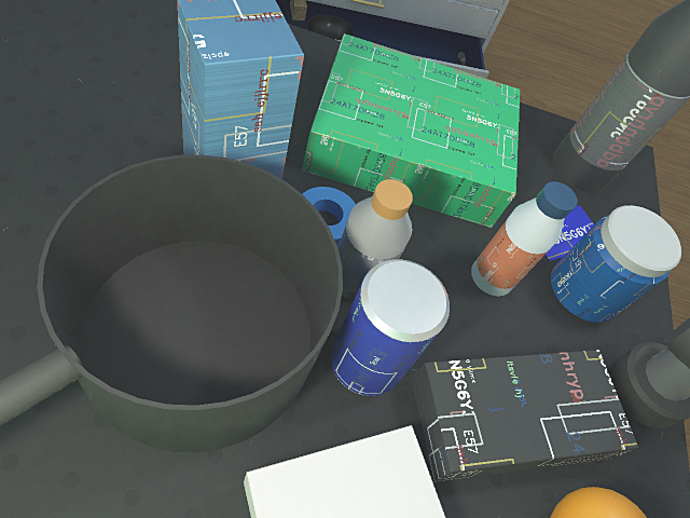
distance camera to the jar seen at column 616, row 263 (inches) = 19.9
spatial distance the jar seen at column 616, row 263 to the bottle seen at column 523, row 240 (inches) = 3.5
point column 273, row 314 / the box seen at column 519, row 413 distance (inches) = 8.8
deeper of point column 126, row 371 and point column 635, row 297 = point column 635, row 297
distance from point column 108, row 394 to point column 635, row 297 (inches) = 18.0
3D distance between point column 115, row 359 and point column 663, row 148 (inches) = 78.0
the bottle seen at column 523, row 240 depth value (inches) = 19.5
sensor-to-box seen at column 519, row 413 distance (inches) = 18.2
